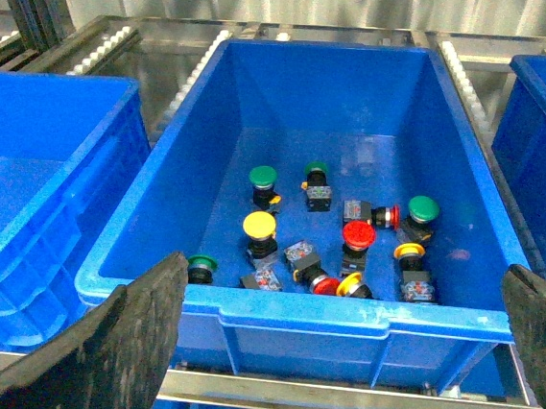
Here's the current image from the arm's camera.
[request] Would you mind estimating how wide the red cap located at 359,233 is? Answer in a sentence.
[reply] The physical width of the red cap located at 359,233 comes out to 4.0 centimetres.
